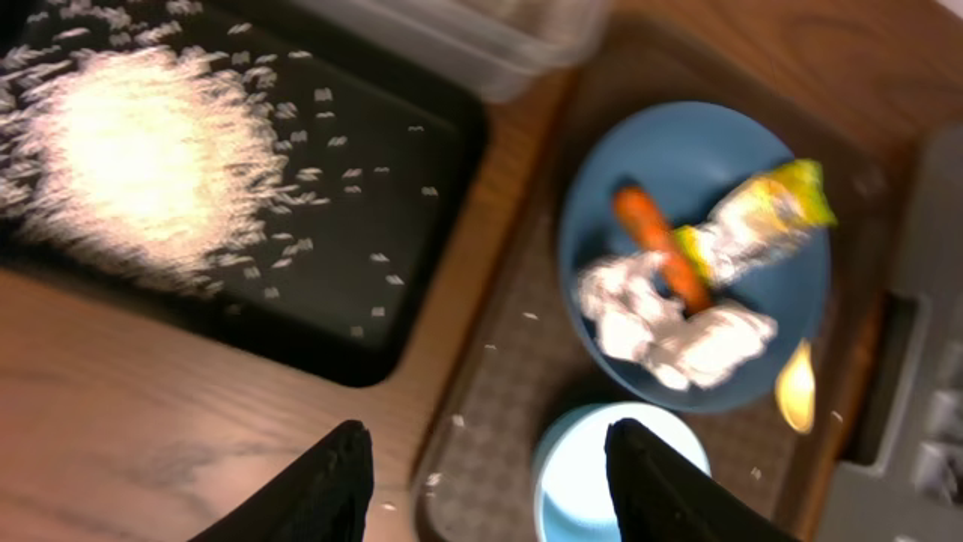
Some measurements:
Using the gripper's own axes, the move from the fingertips to the black tray seen at (410,119) is 4.9 cm to the left, 2.1 cm up and 26.0 cm forward.
Along the gripper's pointing direction, the sausage lies ahead of the fingertips by 24.1 cm.
In the photo, the yellow spoon is found to the right of the gripper.
Seen from the wrist camera, the sausage is offset from the fingertips by 10.7 cm to the right.
Along where the gripper points, the separation between its tips and the yellow spoon is 23.7 cm.
